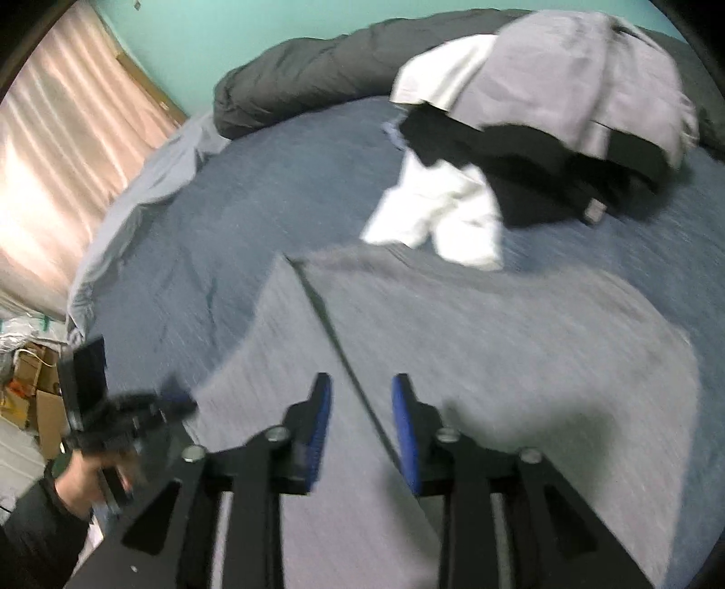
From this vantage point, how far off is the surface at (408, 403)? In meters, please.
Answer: 0.101 m
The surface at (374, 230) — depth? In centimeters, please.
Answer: 28.3 cm
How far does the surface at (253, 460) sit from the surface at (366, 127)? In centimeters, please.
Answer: 54.6 cm
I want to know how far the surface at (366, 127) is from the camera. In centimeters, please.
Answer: 44.5 cm
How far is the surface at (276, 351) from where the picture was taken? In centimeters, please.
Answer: 24.9 cm
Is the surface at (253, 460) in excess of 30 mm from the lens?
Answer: Yes
